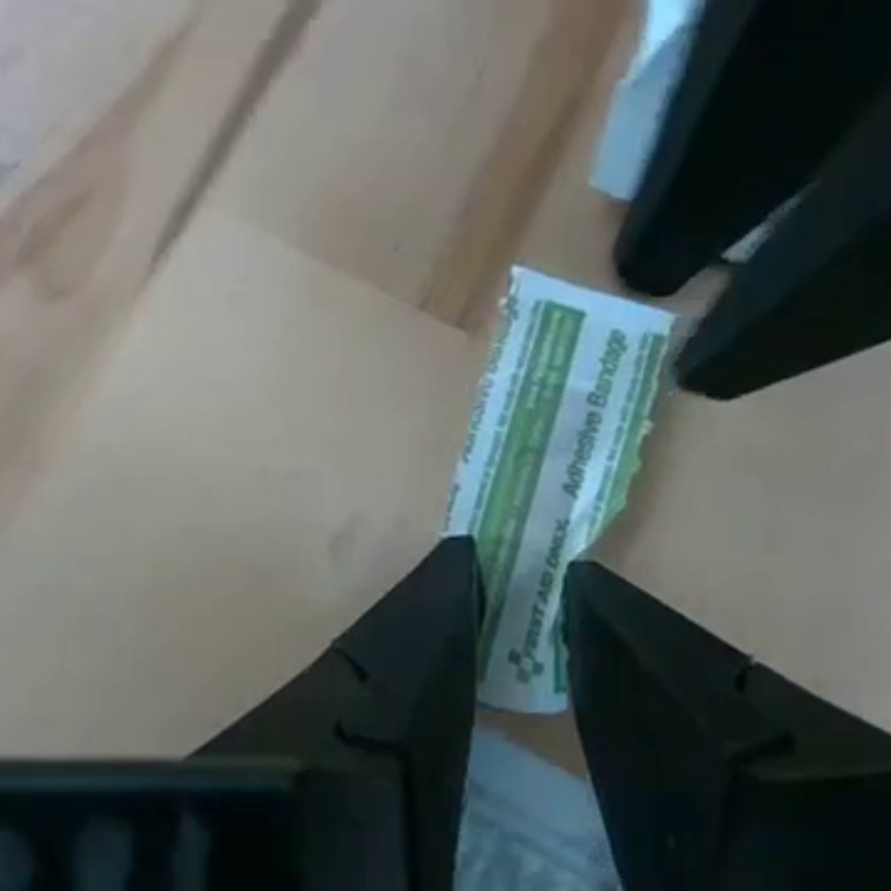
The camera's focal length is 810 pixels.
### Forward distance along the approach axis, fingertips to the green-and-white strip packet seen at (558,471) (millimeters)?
5 millimeters

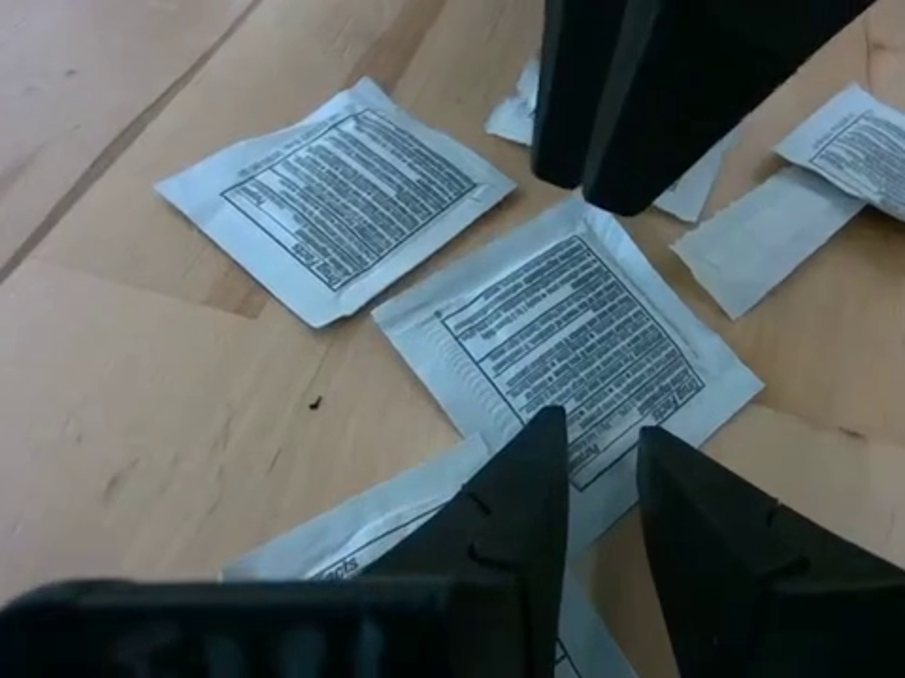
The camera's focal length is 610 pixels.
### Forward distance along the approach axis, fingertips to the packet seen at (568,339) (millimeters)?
17 millimeters

